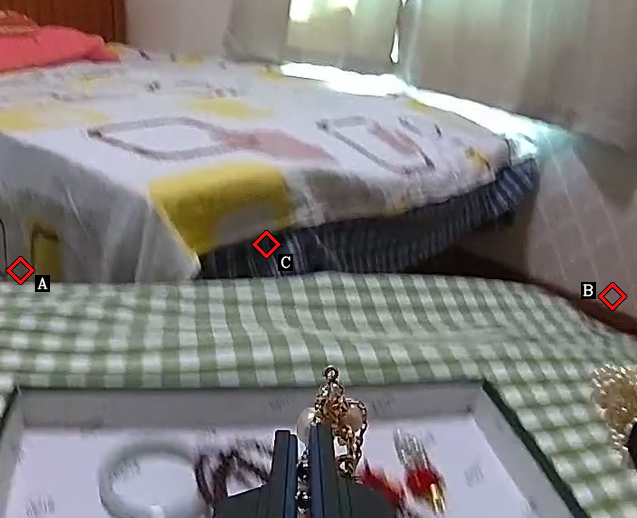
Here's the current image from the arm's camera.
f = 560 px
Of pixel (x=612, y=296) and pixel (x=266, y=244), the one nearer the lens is pixel (x=266, y=244).
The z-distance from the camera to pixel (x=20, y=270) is 768 millimeters.
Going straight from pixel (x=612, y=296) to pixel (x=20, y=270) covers 1701 millimeters.
